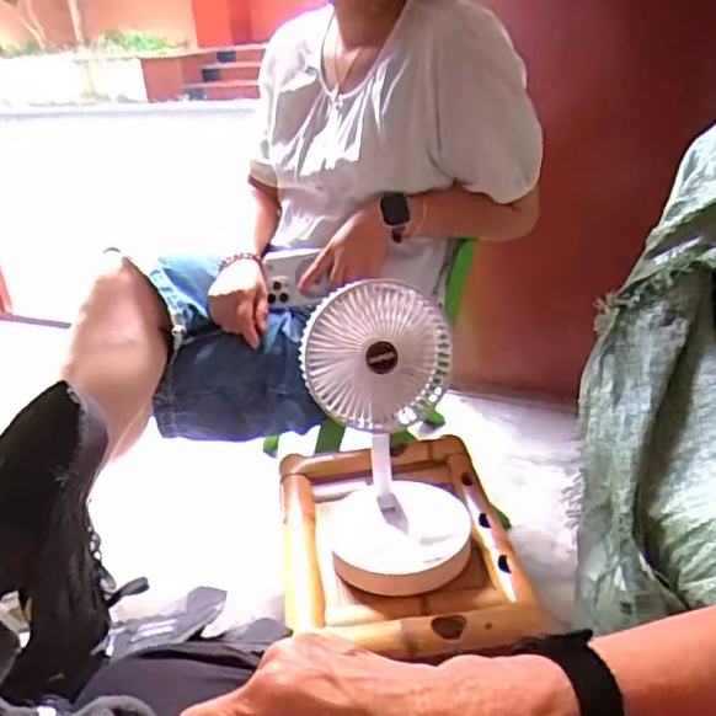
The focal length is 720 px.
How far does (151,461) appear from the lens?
57.98 inches

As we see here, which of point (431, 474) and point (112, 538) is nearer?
point (431, 474)

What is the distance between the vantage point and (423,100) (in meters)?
0.927

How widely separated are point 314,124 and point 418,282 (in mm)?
289

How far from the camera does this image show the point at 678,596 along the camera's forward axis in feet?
2.000

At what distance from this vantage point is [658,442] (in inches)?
27.66

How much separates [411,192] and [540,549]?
0.642 m

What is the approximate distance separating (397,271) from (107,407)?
0.468m

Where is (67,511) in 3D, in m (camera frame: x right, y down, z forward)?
(-0.197, 0.104, 0.491)

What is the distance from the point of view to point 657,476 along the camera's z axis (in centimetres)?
68.2

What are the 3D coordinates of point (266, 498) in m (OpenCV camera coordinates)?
(-0.199, 0.306, 1.571)

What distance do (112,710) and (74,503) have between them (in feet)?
0.677

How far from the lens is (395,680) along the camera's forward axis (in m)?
0.302

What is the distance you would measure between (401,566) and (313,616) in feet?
0.415

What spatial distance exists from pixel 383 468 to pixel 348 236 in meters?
0.334

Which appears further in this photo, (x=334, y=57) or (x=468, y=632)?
(x=334, y=57)

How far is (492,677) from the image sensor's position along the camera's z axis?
1.025 feet

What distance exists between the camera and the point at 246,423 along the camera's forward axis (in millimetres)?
1103

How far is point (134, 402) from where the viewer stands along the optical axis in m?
1.008

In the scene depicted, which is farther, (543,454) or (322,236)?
(543,454)

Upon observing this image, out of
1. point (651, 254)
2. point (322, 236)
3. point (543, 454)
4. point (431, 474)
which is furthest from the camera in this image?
point (543, 454)

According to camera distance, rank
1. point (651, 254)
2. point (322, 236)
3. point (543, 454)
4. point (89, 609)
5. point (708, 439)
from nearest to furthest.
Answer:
point (89, 609) < point (708, 439) < point (651, 254) < point (322, 236) < point (543, 454)

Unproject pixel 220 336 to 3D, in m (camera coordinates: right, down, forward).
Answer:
(-0.198, -0.031, 1.046)
